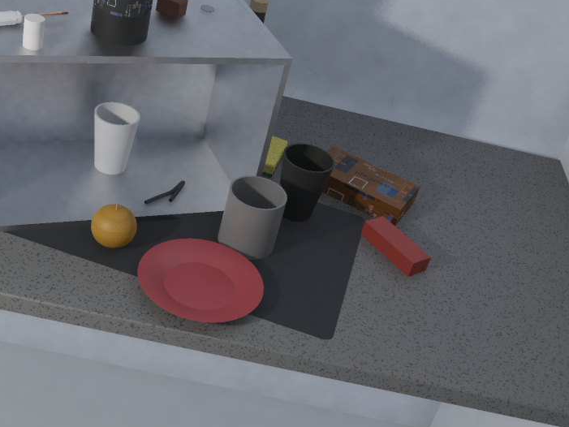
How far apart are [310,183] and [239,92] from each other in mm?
182

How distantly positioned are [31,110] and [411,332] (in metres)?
0.667

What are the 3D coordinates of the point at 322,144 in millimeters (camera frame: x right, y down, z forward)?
(70, -127, 1663)

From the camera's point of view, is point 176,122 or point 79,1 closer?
point 79,1

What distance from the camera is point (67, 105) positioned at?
142.2 centimetres

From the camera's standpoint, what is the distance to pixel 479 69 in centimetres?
177.7

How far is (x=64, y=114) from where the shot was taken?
142.8 cm

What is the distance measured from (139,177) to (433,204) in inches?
20.17

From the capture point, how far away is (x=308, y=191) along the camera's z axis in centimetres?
140.1

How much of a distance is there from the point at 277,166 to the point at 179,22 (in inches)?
13.94

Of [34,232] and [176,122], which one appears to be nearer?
[34,232]

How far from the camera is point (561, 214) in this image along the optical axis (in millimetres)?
1656

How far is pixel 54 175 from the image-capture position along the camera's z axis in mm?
1375

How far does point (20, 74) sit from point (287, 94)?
2.037 feet

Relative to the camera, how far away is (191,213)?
1.380m

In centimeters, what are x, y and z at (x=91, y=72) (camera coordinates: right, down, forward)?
(-29.9, -21.8, 140.3)

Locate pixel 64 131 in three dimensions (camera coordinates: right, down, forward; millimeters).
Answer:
(-351, -132, 1447)

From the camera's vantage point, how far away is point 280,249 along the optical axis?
1373 mm

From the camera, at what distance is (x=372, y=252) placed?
142.4 cm

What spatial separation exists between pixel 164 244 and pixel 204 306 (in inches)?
4.81
